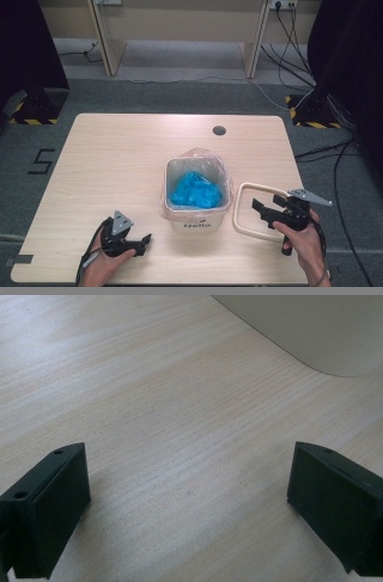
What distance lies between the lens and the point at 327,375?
0.463 ft

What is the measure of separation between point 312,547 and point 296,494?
0.070 feet

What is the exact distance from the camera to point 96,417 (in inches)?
4.55

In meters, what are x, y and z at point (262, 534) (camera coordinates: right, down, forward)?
(0.026, 0.035, 0.098)

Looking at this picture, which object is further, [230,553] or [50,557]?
[230,553]

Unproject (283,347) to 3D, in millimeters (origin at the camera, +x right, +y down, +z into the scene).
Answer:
(50, -50, 147)

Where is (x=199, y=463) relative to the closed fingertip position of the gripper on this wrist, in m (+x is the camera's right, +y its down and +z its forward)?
(0.003, 0.004, -0.004)

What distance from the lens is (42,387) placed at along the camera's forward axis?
0.396 feet

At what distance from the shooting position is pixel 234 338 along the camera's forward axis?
0.150 m

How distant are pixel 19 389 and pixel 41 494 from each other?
0.281ft

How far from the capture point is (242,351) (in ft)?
0.476

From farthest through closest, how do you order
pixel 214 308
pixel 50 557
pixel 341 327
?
pixel 214 308
pixel 341 327
pixel 50 557

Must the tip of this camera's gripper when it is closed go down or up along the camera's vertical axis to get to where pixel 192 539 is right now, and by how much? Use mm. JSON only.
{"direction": "down", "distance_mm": 30}

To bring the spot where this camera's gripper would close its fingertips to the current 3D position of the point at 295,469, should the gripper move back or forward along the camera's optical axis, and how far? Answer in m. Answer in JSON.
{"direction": "back", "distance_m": 0.024}

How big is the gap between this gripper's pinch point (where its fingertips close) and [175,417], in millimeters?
19

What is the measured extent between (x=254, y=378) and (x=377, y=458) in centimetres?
6.4

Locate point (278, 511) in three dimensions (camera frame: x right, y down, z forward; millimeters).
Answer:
(33, 28, 102)

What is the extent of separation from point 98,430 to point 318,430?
99 millimetres

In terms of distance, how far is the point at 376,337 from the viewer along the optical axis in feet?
0.386

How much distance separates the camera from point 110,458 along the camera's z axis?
0.349 ft

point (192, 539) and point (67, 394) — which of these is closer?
point (192, 539)

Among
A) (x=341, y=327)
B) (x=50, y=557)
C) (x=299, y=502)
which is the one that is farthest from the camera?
(x=341, y=327)

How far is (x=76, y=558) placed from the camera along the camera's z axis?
3.41 inches

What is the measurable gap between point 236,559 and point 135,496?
0.043 m

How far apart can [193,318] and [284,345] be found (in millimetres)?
55

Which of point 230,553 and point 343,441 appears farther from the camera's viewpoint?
point 343,441

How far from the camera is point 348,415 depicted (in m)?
0.129
